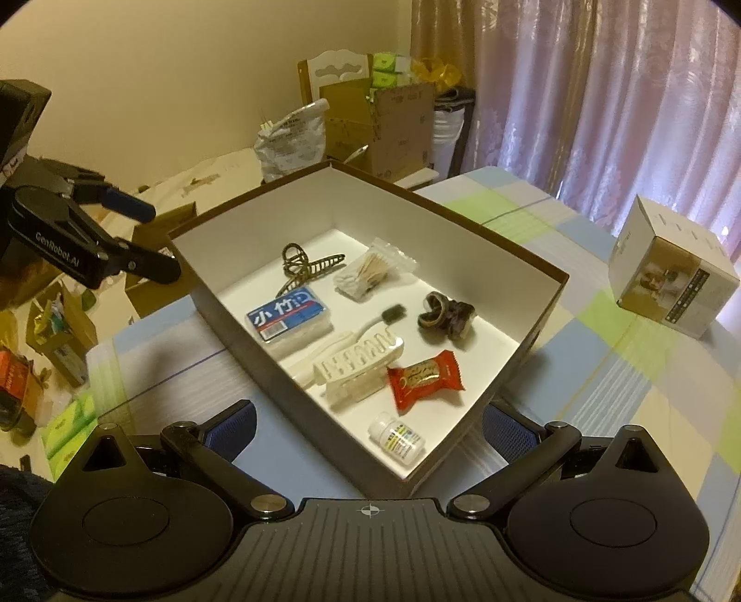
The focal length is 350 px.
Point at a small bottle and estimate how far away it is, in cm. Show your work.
Pixel: (397, 440)
Edges: (386, 452), (406, 425)
Size in the image = sqrt((406 - 386)^2 + (452 - 425)^2) = 34 px
Actual size ≈ 2.9 cm
Depth = focal length * actual size / size in the image = 350 * 2.9 / 34 = 29.9 cm
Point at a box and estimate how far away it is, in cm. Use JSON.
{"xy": [660, 274], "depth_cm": 35.1}
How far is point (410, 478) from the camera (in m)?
0.174
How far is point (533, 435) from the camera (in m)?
0.093
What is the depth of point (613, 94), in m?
0.876
